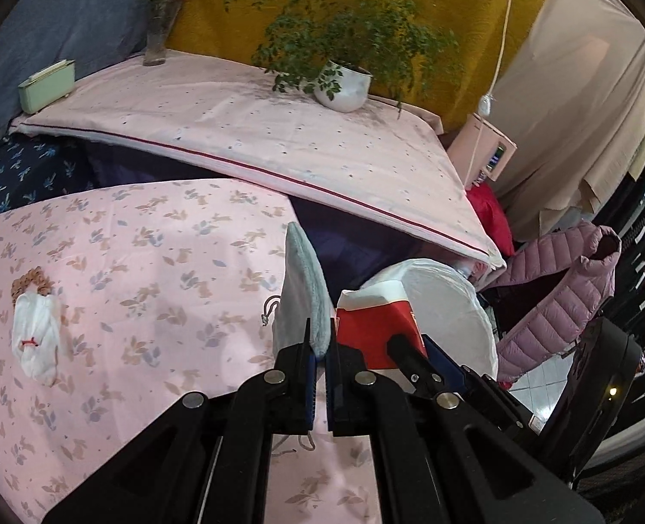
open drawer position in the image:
not visible
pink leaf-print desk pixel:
(148,252)
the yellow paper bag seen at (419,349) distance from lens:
yellow paper bag not visible
